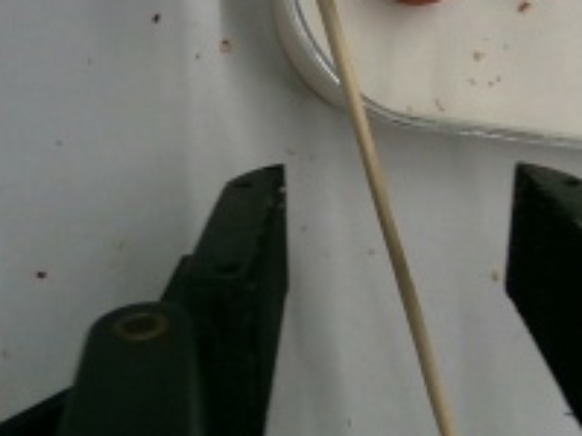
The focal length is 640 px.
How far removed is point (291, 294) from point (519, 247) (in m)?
0.06

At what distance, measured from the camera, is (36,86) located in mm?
114

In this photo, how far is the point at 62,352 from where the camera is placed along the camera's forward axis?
112 millimetres

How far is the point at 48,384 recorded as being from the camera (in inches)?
4.34

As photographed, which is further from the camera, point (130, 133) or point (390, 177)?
point (390, 177)

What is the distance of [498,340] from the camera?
0.530 ft

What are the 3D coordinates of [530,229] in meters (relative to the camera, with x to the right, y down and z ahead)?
(0.033, 0.002, 0.086)

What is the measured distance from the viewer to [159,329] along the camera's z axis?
0.07 m

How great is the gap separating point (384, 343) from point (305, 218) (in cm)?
3.4

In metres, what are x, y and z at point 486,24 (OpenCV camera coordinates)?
(0.054, -0.053, 0.169)

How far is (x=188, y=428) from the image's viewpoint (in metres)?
0.05

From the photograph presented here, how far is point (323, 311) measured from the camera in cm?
13.7

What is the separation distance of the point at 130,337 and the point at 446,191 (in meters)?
0.11

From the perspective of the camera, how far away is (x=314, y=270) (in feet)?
0.45

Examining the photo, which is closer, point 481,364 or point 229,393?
point 229,393

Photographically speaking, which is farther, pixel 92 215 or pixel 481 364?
pixel 481 364

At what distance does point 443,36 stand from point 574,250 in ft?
0.33

